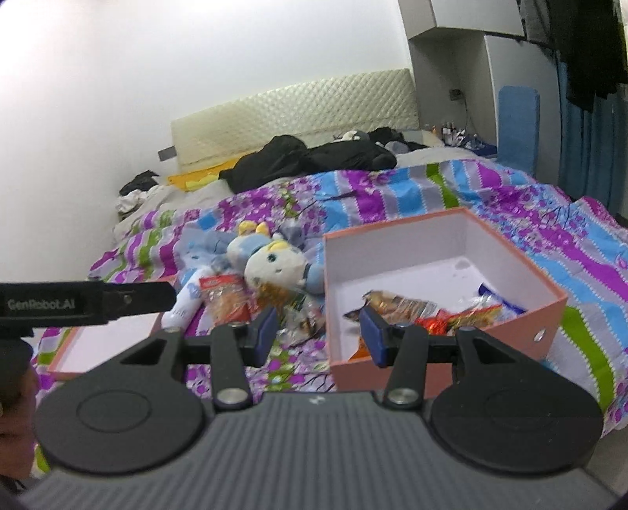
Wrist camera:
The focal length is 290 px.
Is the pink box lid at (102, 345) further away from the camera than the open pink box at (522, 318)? yes
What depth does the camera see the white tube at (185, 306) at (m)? around 0.570 m
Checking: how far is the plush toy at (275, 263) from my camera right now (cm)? around 56.0 cm
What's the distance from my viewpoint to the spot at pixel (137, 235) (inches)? around 38.2 in
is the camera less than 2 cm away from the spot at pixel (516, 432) no
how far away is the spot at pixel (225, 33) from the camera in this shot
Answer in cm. around 167.8 cm
